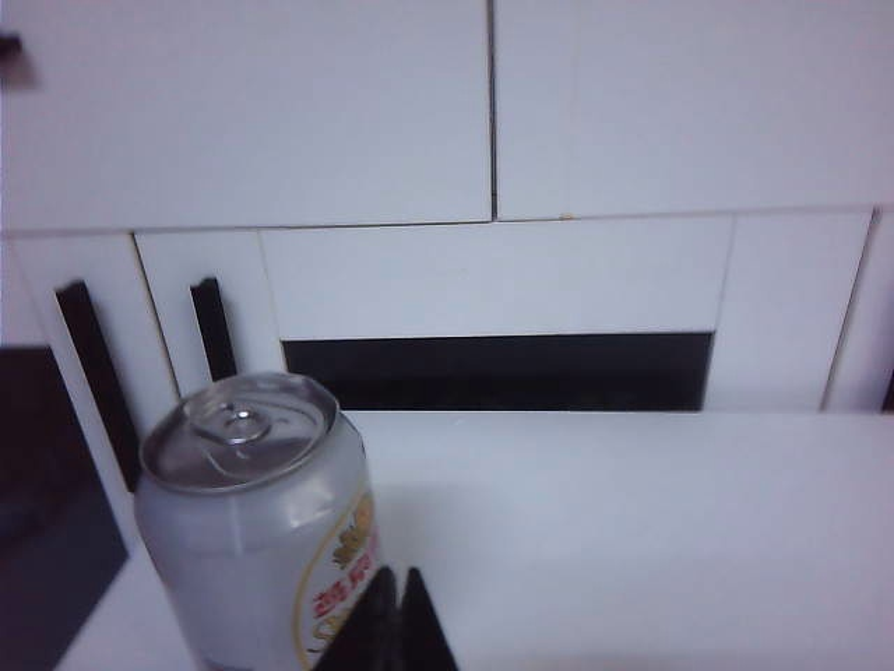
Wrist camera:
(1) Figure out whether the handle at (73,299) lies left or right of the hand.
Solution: Left.
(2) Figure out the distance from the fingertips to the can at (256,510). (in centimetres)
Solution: 7 centimetres.
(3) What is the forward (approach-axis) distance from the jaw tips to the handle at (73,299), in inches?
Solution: 10 inches.
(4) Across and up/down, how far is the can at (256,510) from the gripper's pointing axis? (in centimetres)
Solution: Left: 4 centimetres, then down: 4 centimetres.
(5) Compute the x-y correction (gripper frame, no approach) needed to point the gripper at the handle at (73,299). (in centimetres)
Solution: Left: 21 centimetres, then down: 9 centimetres.
